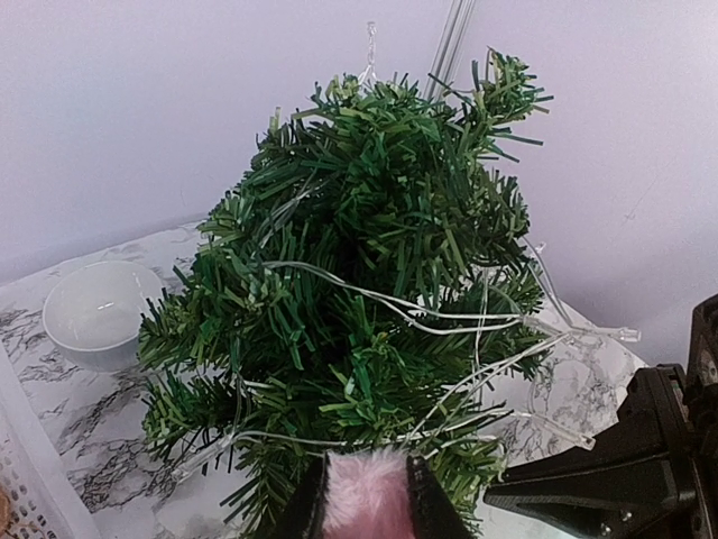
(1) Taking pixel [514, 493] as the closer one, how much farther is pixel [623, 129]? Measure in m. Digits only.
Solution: 0.367
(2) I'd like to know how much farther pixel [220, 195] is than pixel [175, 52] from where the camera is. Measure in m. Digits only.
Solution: 0.177
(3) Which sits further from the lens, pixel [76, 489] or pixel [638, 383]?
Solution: pixel [76, 489]
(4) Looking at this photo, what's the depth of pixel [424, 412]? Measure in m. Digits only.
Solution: 0.116
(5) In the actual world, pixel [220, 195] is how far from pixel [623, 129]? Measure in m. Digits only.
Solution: 0.661
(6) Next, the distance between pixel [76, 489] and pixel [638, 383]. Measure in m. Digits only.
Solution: 0.378
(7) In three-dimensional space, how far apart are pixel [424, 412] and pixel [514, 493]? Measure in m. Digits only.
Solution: 0.065
